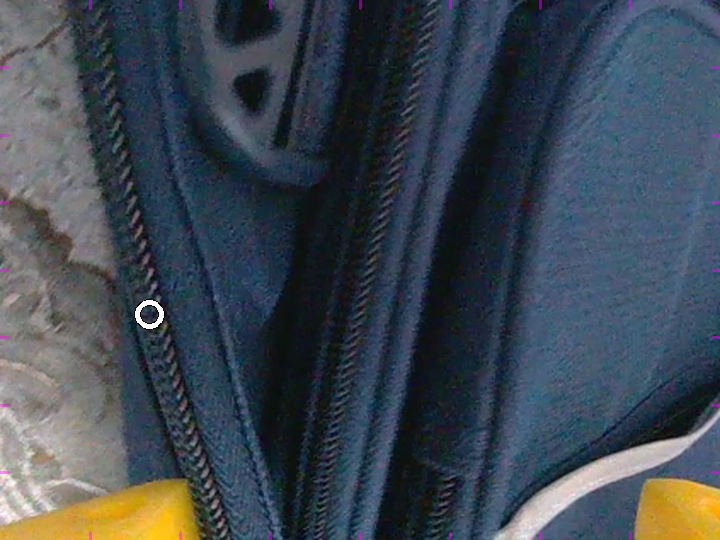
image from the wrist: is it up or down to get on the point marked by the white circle Up.
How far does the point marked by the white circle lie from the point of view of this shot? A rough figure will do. 8 cm.
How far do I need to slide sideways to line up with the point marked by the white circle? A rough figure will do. Left 3 cm.
